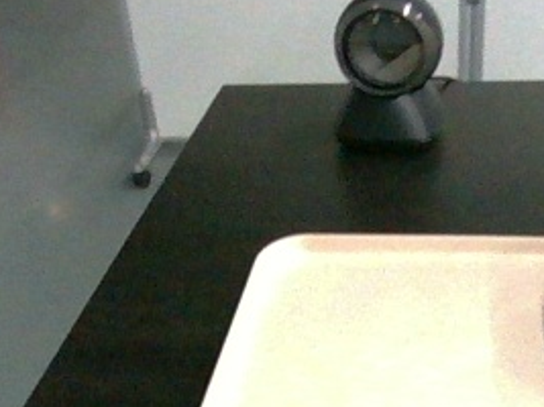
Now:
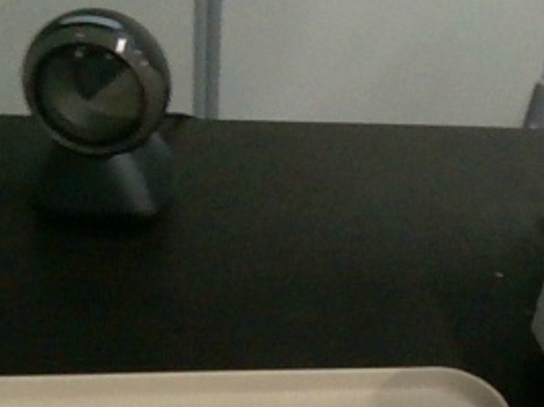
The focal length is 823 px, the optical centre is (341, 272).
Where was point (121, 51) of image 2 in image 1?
[407, 15]
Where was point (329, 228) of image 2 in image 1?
out of view
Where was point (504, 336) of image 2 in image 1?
out of view
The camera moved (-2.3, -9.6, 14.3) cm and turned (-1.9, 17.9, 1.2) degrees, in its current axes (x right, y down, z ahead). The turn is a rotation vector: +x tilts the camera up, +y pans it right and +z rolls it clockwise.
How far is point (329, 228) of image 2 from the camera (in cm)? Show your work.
Match in image 1: out of view, so can't triangulate
Depth by eye ≈ 57.9 cm
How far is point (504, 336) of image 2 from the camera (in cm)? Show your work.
Match in image 1: out of view, so can't triangulate
Depth by eye ≈ 49.9 cm
